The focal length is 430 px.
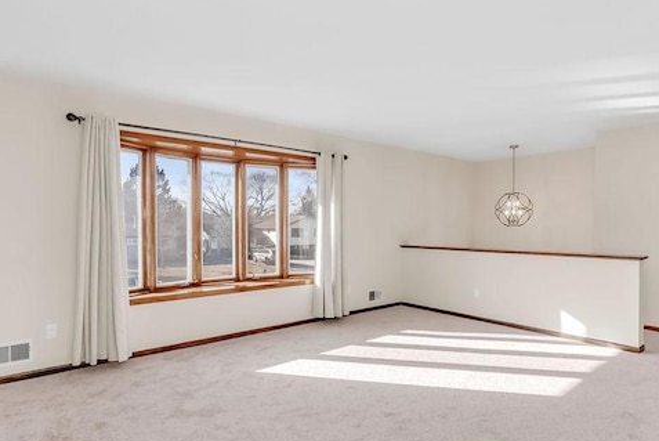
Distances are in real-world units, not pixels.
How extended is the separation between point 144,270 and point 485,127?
4.10 meters

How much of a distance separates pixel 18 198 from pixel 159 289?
1446mm

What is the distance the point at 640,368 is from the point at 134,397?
156 inches

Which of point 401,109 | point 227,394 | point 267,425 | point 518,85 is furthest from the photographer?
point 401,109

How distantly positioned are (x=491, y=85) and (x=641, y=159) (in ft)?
8.06

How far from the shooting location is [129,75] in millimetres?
3488

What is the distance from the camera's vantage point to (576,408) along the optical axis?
2.66 meters

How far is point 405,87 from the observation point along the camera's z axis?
146 inches

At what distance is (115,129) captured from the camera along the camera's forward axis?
382 cm

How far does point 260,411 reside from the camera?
8.95 ft

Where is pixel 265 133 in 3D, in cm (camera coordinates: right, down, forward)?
(-70, -95, 489)

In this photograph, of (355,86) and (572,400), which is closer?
(572,400)

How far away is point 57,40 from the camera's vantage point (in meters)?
2.89

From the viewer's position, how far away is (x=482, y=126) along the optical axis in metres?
5.03

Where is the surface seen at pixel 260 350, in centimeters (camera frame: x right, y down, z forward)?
(-65, 125, 408)

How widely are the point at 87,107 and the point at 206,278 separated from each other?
2.01 metres

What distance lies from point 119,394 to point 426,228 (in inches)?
190

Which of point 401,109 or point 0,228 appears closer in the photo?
point 0,228

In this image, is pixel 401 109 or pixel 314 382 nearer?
pixel 314 382

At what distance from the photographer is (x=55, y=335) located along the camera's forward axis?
3.60 meters

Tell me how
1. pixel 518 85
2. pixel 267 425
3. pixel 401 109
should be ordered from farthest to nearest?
pixel 401 109
pixel 518 85
pixel 267 425

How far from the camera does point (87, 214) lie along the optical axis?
3663 mm

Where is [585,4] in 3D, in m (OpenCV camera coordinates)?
(1.36, -1.14, 2.29)
